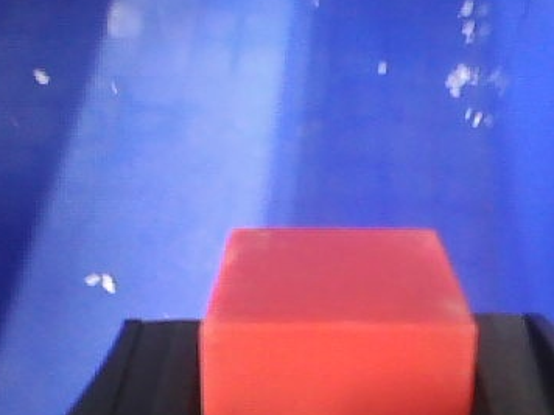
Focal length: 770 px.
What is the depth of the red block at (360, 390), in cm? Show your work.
Actual size ≈ 3.3 cm
Edge pixels: (203, 390), (470, 390)
Size in the image = 470 - 203 = 267 px
Depth = focal length × actual size / size in the image = 770 × 3.3 / 267 = 9.5 cm
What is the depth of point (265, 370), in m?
0.09
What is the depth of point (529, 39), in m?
0.37
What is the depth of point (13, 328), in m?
0.37
